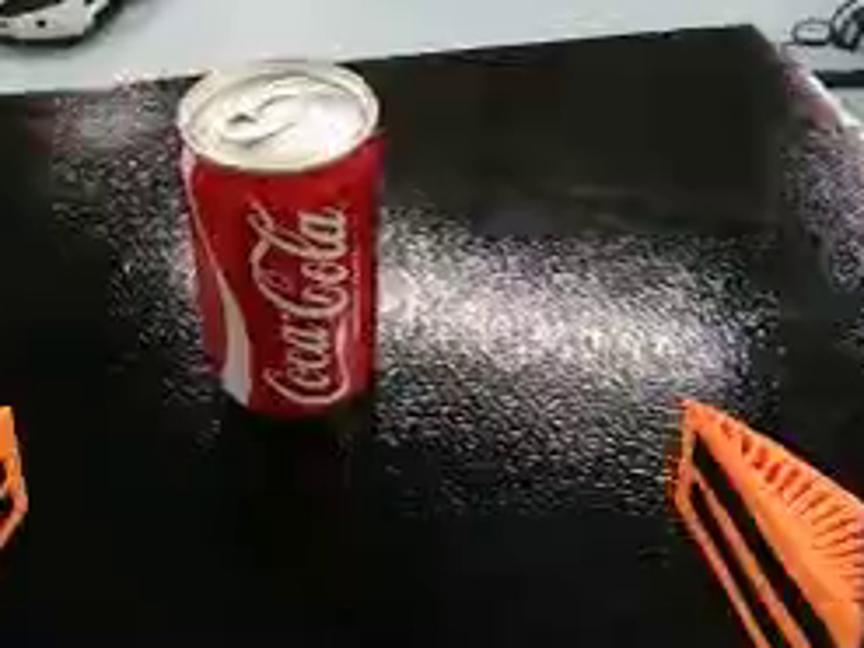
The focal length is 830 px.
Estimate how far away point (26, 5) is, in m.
1.993
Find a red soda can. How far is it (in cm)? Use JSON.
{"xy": [299, 288], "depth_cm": 23.7}
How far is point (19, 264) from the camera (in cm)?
32.8
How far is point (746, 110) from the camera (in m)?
0.408
